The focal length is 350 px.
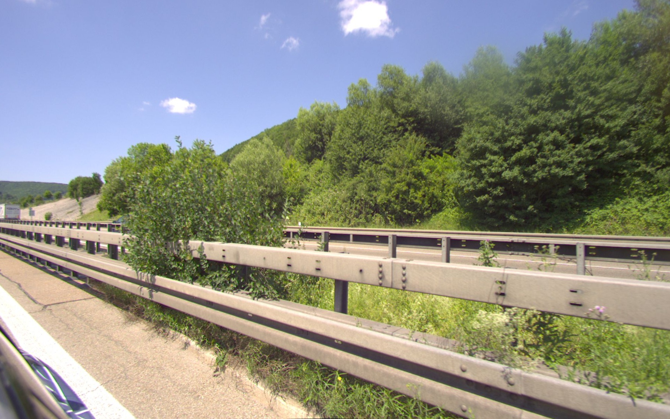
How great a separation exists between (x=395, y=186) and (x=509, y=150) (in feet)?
26.5

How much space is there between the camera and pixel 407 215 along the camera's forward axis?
1042 inches

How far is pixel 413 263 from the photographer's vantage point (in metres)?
11.0

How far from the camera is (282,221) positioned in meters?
4.79

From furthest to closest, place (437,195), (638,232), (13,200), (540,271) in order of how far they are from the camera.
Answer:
(13,200), (437,195), (638,232), (540,271)

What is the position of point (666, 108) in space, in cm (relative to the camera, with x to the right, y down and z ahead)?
(1776, -510, 1835)

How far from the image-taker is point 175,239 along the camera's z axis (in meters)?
4.21

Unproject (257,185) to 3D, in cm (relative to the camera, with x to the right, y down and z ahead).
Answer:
(-85, -26, 411)

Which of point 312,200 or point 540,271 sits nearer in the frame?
point 540,271

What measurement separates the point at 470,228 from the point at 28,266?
72.3ft

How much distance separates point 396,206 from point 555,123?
36.9ft

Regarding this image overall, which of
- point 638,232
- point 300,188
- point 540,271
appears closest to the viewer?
point 540,271

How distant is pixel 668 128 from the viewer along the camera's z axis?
1889 centimetres

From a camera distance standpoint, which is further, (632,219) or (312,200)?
(312,200)

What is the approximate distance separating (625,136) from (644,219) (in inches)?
227

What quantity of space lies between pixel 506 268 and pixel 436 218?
1600cm

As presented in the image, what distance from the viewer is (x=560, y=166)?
1959 cm

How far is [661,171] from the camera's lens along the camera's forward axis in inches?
696

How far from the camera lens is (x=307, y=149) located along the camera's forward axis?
45409 millimetres

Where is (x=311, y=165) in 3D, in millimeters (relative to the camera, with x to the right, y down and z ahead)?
(-2243, -5010, 41942)

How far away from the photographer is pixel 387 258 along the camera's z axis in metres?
12.2

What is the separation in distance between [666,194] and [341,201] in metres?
21.2

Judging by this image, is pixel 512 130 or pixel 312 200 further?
pixel 312 200
